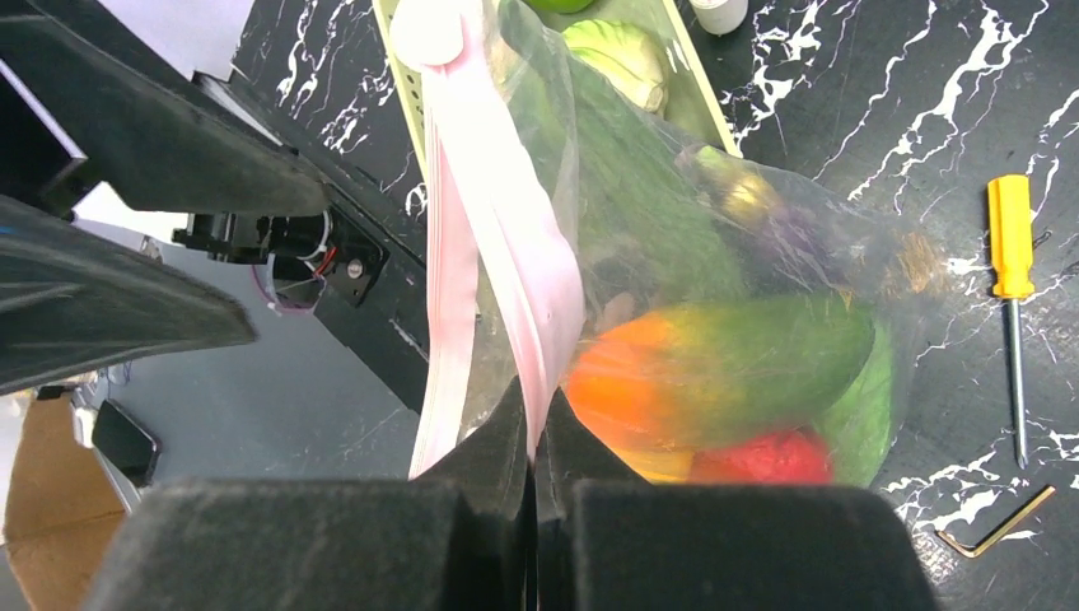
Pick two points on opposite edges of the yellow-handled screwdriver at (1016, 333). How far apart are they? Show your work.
Physical span ≈ 16.4 cm
Edges: (1008, 175), (1023, 467)
Span in the image = √((1023 - 1008)² + (467 - 175)²) = 292 px
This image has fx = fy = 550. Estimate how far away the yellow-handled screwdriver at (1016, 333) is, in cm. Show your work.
Distance from the camera = focal length × physical span / span in the image = 550 × 16.4 / 292 = 30.9 cm
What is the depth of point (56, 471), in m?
1.070
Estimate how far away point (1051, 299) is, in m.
0.304
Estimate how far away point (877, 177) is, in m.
0.346
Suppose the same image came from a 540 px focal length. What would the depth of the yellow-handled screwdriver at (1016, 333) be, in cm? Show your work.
Distance from the camera = focal length × physical span / span in the image = 540 × 16.4 / 292 = 30.3 cm
